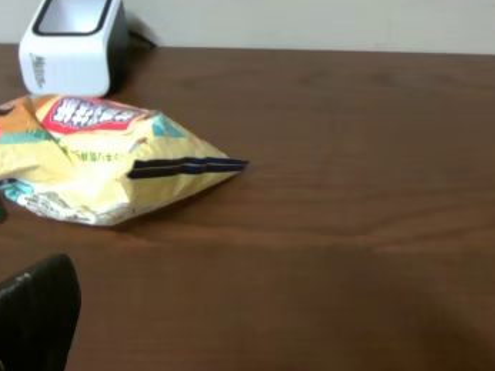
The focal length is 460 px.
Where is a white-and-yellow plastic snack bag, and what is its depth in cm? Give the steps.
Location: (92, 160)
Edge pixels: (71, 220), (89, 98)
Size in the image = √((89 - 71)² + (220 - 98)²) = 123 px
Actual size ≈ 9.4 cm
Depth = focal length · actual size / size in the image = 460 · 9.4 / 123 = 35.2 cm
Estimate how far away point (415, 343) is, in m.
0.262
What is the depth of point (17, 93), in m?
0.504
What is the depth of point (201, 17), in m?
0.595
